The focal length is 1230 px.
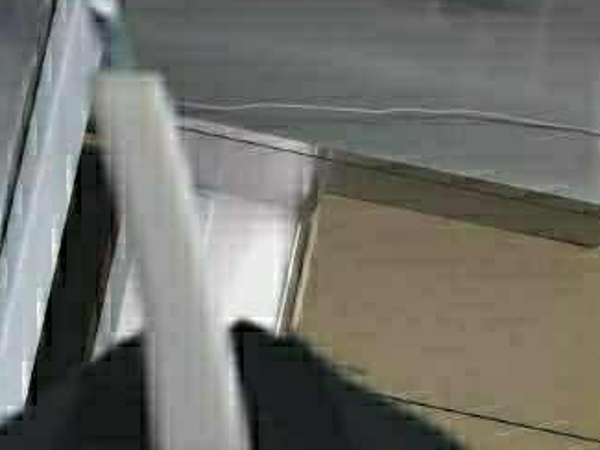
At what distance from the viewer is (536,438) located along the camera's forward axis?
6.182ft

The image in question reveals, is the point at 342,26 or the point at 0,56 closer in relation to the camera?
the point at 0,56

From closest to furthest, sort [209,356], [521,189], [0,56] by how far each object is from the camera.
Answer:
1. [209,356]
2. [0,56]
3. [521,189]

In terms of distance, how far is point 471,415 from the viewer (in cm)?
189.3

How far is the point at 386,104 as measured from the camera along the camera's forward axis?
6.192 feet

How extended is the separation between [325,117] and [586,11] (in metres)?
0.417

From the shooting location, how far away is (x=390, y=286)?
1.937 m

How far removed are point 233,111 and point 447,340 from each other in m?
0.484

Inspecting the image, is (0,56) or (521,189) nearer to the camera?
(0,56)

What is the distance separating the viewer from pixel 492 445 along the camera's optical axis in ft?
6.147

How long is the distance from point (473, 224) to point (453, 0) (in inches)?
13.61

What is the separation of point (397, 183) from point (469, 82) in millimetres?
185

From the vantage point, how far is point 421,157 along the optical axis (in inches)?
73.37

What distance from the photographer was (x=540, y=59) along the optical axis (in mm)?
1885

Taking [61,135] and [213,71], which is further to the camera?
[213,71]

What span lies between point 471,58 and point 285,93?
0.933 ft

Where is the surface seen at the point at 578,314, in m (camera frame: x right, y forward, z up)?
(0.433, 1.930, -0.140)

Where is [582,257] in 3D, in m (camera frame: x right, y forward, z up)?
(0.441, 1.952, -0.052)

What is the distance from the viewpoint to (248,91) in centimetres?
190.4

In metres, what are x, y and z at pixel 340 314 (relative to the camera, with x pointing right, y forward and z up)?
(0.064, 1.925, -0.140)

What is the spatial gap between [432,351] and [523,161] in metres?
0.320

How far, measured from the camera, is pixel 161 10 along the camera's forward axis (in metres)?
1.934

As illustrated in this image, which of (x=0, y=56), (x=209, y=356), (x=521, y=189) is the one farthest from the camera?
(x=521, y=189)
